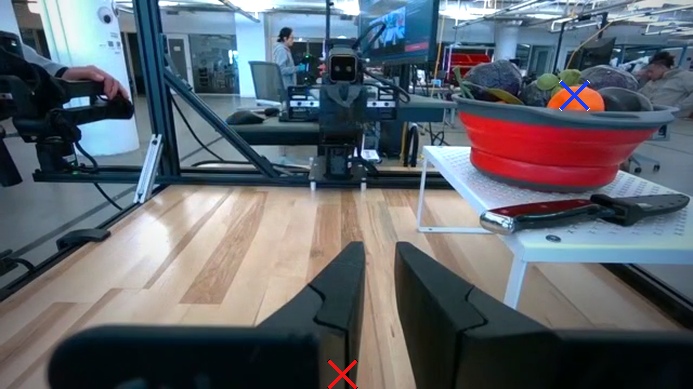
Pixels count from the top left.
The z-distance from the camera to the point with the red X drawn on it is 55 millimetres.
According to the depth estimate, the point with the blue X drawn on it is 292 millimetres from the camera.
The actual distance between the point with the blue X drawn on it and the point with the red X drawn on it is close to 325 millimetres.
